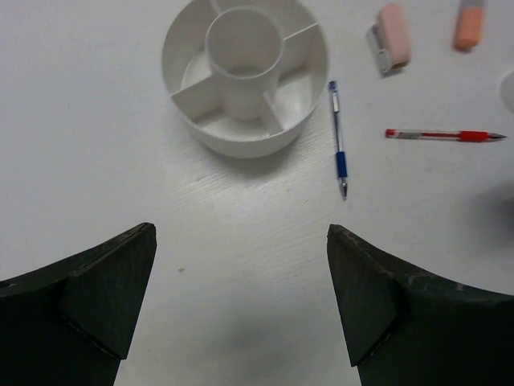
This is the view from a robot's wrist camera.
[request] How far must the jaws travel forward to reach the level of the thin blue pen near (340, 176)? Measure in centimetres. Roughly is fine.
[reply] 16
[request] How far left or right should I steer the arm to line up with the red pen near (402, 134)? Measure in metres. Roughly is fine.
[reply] right: 0.18
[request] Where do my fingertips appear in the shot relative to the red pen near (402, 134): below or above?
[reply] below
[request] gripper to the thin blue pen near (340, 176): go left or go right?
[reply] right
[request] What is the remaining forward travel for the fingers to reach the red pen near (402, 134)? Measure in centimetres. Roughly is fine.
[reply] 20
